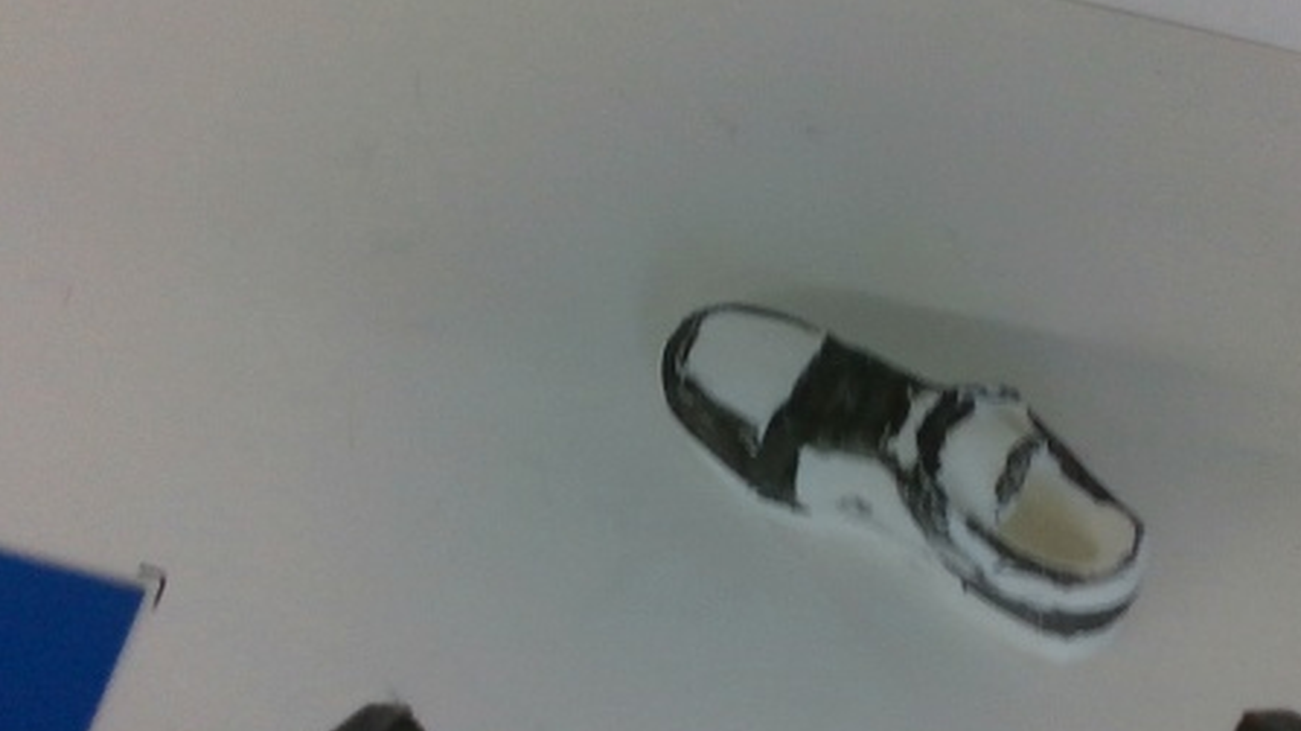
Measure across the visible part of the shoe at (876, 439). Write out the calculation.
True size ≈ 16.6 cm
Opposite edges: (669, 336), (1140, 572)
Apparent size = √((1140 - 669)² + (572 - 336)²) = 527 px
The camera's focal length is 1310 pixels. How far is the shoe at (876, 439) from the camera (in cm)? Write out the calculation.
Depth = focal length · true size / apparent size = 1310 · 16.6 / 527 = 41.3 cm
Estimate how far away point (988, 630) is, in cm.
42.3
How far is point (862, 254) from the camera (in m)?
0.477
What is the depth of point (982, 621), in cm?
42.4
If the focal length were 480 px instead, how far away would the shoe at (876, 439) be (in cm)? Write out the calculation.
Depth = focal length · true size / apparent size = 480 · 16.6 / 527 = 15.1 cm
